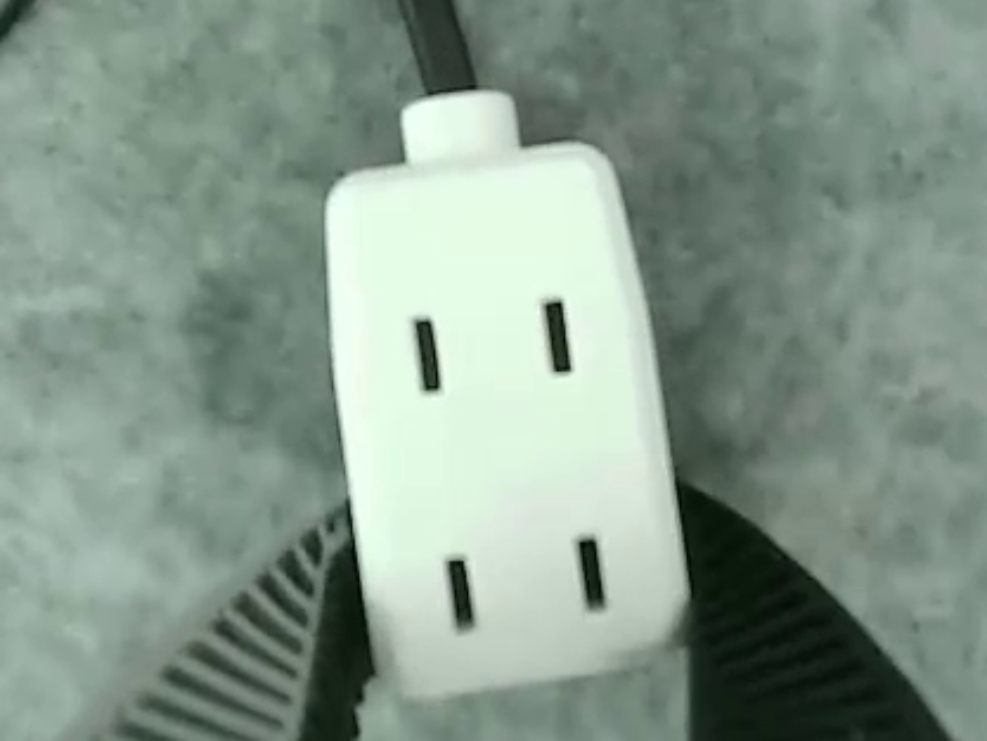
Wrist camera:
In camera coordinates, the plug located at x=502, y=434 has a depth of 10.0 centimetres.
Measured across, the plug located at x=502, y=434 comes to 3.0 centimetres.
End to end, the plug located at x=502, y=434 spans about 5.7 centimetres.
